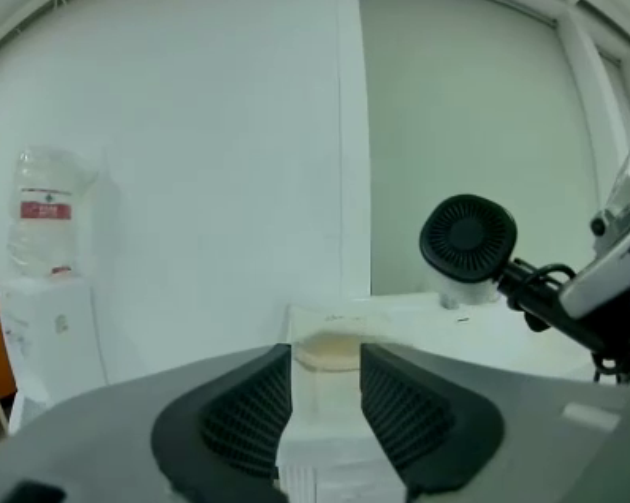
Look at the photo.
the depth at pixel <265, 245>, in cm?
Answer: Somewhere near 74.3 cm.
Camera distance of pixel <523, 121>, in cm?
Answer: Pixel <523, 121> sits about 86.5 cm away.
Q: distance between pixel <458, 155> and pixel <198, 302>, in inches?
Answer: Roughly 45.9 in in a straight line.
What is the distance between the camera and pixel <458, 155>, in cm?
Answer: Approximately 87.5 cm.
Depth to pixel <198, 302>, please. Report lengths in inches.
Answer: Close to 29.9 in.
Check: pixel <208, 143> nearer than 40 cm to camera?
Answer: No
